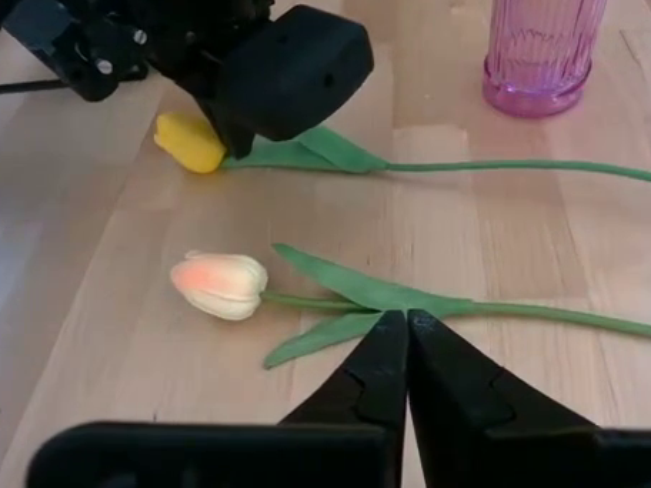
What is the distance between the peach tulip at column 220, row 283 and the stem at column 543, row 164, measured point to point?
Answer:
7.6 inches
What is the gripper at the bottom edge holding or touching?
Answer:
The gripper at the bottom edge has its fingers closed and doesn't appear to be holding anything, though its tips overlap a flower's leaves in view.
Is point column 618, row 87 farther from the camera than the peach tulip at column 220, row 283, or is it the other way around?
Answer:
point column 618, row 87
From the camera, how far is point column 526, row 186?
Answer:
10.2 inches
The stem at column 543, row 164 is how far from the camera?
Answer:
10.4 inches
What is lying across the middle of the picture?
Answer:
A peach artificial tulip
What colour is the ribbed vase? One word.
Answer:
Pink
